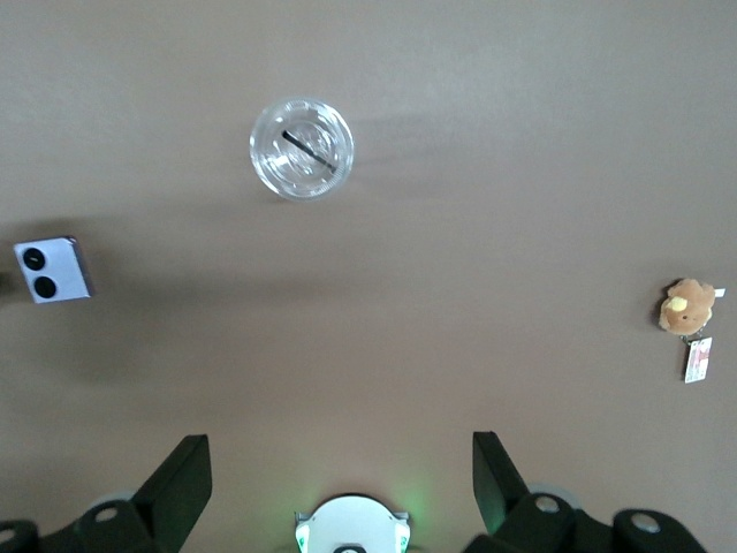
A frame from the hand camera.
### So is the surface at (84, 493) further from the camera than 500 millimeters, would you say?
yes

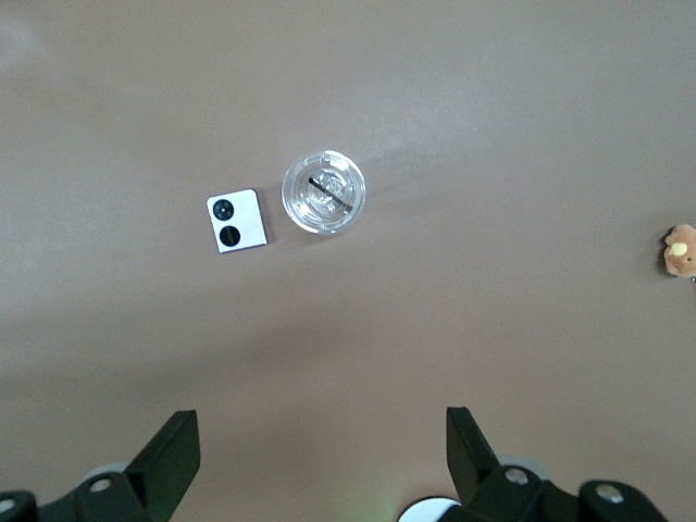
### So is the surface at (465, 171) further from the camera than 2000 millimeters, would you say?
no

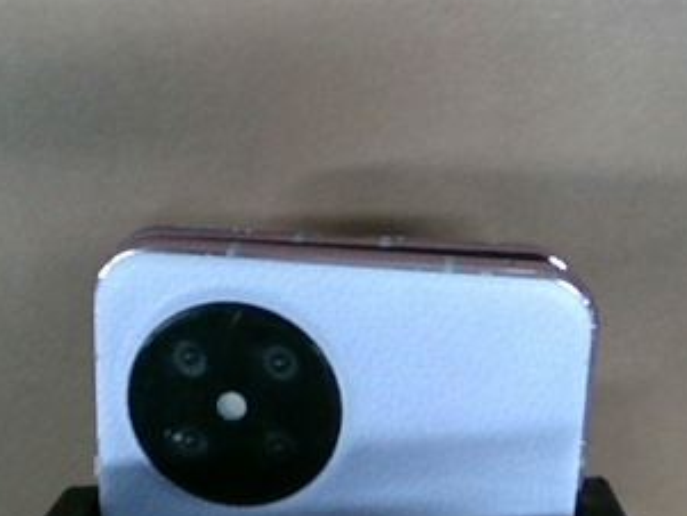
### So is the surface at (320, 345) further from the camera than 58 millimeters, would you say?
yes

